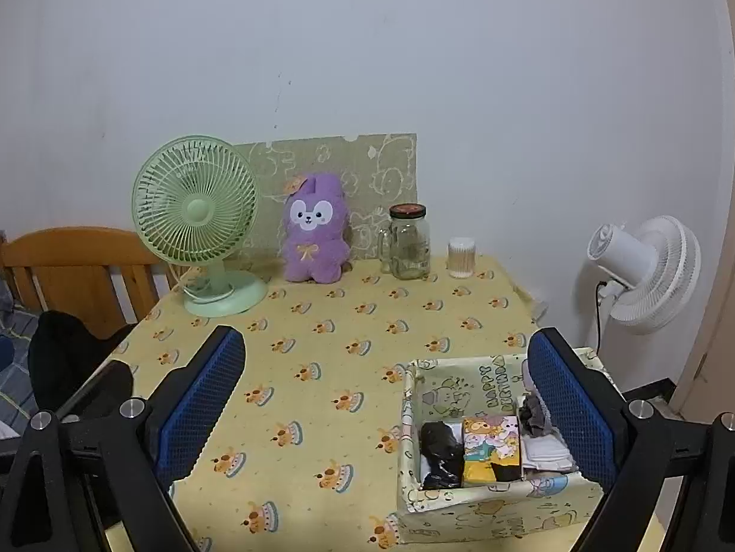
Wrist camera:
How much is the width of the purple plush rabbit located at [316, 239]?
About 13.0 cm.
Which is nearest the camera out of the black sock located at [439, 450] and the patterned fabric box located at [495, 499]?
That's the patterned fabric box.
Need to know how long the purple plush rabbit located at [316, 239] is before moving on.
Maybe 23.0 cm.
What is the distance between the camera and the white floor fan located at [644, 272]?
Around 67.4 cm.
